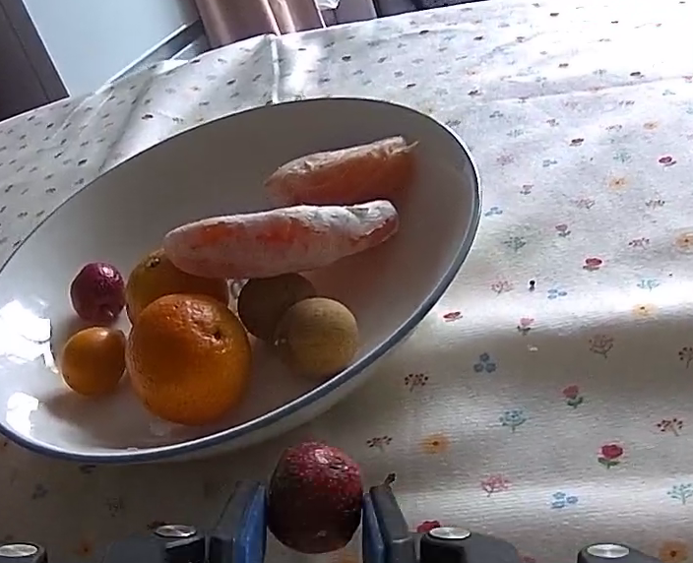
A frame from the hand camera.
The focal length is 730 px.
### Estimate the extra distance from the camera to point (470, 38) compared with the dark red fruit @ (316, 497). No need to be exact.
That's about 0.32 m.

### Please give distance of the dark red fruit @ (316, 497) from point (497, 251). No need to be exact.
They're about 0.17 m apart.

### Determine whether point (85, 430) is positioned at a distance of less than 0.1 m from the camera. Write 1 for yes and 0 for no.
0

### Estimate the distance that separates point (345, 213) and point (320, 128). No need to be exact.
Somewhere around 0.09 m.

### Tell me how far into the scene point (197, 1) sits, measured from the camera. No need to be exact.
Around 1.21 m.

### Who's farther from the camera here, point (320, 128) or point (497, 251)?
I'd go with point (320, 128).

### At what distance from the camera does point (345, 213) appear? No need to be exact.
Depth: 0.25 m.

